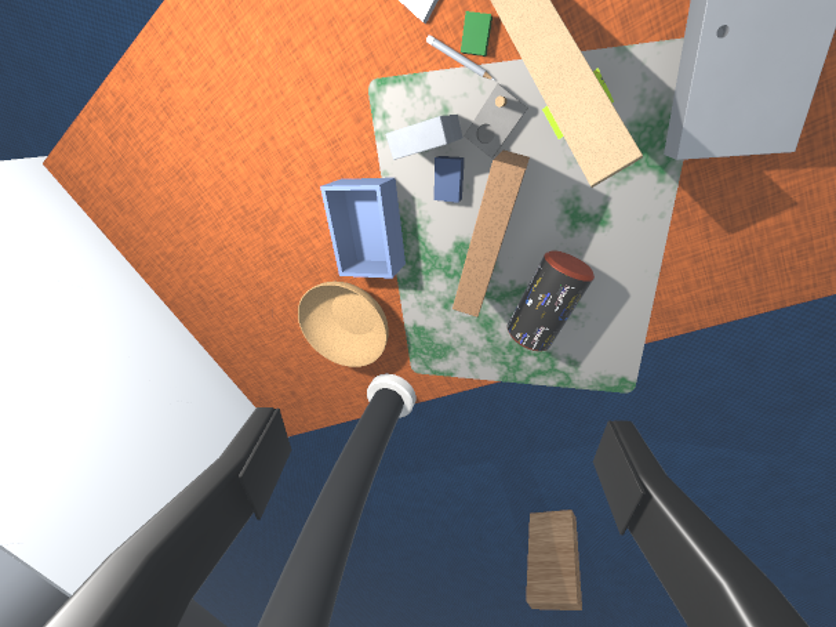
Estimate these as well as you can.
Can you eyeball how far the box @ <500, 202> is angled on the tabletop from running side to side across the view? 79 degrees.
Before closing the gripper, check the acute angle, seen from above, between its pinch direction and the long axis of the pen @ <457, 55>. 26 degrees.
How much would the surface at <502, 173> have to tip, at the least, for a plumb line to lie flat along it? 90 degrees.
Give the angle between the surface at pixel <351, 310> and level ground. 0 degrees.
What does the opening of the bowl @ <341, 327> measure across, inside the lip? 6 in.
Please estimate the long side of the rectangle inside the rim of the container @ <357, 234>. 4 in.
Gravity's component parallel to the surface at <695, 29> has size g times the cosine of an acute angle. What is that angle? 1 degree.
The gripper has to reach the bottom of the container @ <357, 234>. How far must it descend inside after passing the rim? 2 in.
